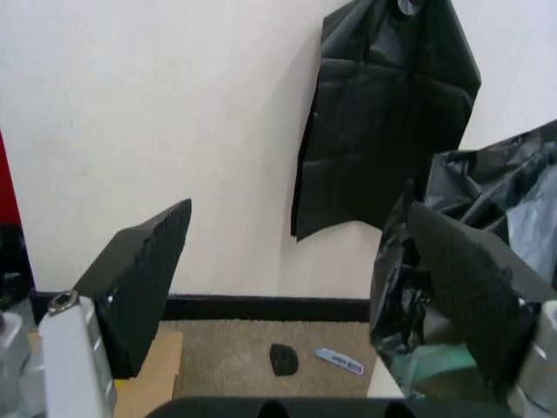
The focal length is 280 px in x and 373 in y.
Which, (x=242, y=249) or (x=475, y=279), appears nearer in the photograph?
(x=475, y=279)

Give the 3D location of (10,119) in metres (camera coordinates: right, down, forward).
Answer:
(-0.411, -0.105, 0.423)

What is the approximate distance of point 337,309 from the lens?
2.291ft

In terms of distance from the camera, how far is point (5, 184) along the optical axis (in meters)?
0.582

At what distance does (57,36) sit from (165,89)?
15.1 centimetres

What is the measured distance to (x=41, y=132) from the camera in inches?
17.19

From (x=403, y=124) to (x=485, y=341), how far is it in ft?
1.571

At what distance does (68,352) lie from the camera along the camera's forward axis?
6.1 cm

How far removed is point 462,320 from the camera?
91 millimetres

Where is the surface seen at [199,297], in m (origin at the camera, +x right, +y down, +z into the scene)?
(-0.173, 0.141, 0.613)

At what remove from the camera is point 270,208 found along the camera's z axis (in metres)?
0.561

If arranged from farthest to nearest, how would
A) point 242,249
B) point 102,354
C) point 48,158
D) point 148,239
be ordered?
1. point 242,249
2. point 48,158
3. point 148,239
4. point 102,354

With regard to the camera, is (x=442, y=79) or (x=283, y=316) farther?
(x=283, y=316)

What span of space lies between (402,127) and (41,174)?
0.627 m

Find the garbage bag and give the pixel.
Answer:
(487, 200)

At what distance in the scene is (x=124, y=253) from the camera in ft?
0.282

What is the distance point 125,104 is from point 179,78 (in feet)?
0.301

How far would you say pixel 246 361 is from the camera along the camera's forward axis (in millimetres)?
586
